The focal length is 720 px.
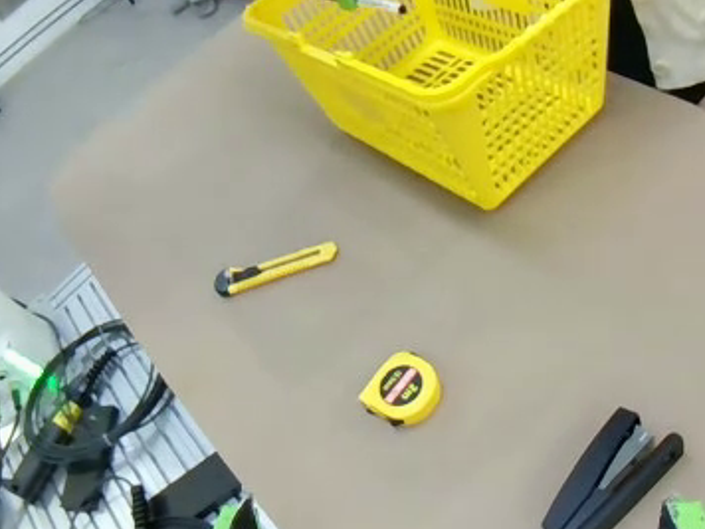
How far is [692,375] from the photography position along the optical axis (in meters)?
0.53

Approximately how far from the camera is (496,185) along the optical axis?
2.214 feet

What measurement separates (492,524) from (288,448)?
20.4 cm

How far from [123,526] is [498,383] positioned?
52.6 centimetres

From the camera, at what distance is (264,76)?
3.418 ft

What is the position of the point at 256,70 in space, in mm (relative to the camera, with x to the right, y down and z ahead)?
(-151, -294, 1065)

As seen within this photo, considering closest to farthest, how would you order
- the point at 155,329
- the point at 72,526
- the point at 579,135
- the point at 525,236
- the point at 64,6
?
the point at 525,236 < the point at 579,135 < the point at 155,329 < the point at 72,526 < the point at 64,6

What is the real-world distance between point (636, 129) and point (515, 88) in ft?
0.61

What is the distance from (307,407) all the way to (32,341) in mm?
597

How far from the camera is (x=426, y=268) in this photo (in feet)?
2.30

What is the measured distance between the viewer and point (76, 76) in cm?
373.0

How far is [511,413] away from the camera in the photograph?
0.57 meters

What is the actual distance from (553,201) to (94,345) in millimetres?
713

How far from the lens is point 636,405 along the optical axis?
1.742 feet

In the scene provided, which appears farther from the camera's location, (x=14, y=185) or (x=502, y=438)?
(x=14, y=185)

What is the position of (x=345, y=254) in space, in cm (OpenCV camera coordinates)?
(-0.8, -1.0, 75.4)

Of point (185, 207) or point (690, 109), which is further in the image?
point (185, 207)

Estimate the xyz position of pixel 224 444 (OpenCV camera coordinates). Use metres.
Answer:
(-0.125, 0.170, 0.667)

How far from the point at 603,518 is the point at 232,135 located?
712 millimetres

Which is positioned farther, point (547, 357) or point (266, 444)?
point (266, 444)

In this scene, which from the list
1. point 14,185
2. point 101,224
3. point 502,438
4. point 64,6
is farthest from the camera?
point 64,6

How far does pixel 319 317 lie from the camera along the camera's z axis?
0.71 m

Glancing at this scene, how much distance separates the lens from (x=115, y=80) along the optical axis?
136.26 inches
